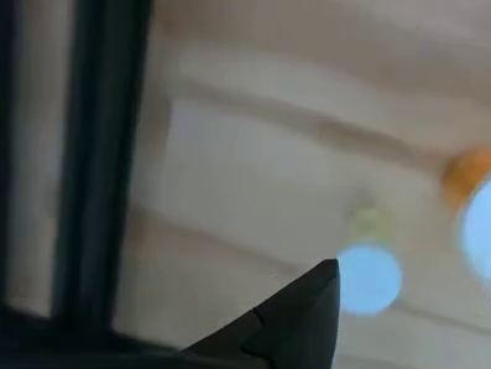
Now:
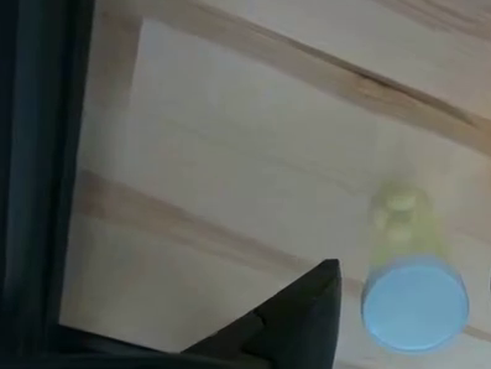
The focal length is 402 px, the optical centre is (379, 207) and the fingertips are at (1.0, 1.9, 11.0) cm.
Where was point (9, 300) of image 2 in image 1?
[82, 311]
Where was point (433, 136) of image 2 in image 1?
[386, 163]
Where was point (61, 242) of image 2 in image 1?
[118, 261]
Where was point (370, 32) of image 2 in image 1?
[337, 94]
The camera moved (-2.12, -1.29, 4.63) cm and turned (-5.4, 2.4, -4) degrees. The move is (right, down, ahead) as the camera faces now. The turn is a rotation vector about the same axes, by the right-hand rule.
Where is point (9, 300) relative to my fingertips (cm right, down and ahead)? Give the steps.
Match in image 1: (82, 311)
Lens distortion: small
Without the rotation = (82, 311) rotated by (5.4, -2.4, 4) degrees = (55, 252)
Parallax in y = 252 − 300 = -48 px
Pixels from centre = 252 − 207 = 45 px
Depth = (focal length × move down − pixels from centre × move ahead) / parallax = (402 × (-1.29) − 45 × 4.63) / (-48) = (-518.58 − 208.35) / (-48) = -726.93 / (-48) = 15.1 cm
Right of the camera ≈ -14.1 cm
Down from the camera ≈ 3.5 cm
From the fingertips = (right, down, depth) − fingertips = (-14.1, 3.5, 15.1) − (1.0, 1.9, 11.0) = (-15.1, 1.6, 4.1) cm
If I closed now, would that point be between the fingertips? no
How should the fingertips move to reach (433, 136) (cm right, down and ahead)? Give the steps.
Match in image 1: (386, 163)
Lens distortion: small
Without the rotation = (386, 163) rotated by (5.4, -2.4, 4) degrees = (374, 124)
Parallax in x = 374 − 433 = -59 px
Pixels from centre = 374 − 379 = -5 px
Depth = (focal length × move right − pixels from centre × move ahead) / parallax = (402 × (-2.12) − (-5) × 4.63) / (-59) = (-852.24 − (-23.15)) / (-59) = -829.09 / (-59) = 14.1 cm
Right of the camera = (x − centre x) × depth / focal length = (433 − 379) × 14.1 / 402 = 1.9 cm
Down from the camera = (y − centre y) × depth / focal length = (136 − 207) × 14.1 / 402 = -2.5 cm
From the fingertips = (right, down, depth) − fingertips = (1.9, -2.5, 14.1) − (1.0, 1.9, 11.0) = (0.9, -4.4, 3.1) cm
If I closed now, would that point be between the fingertips? no
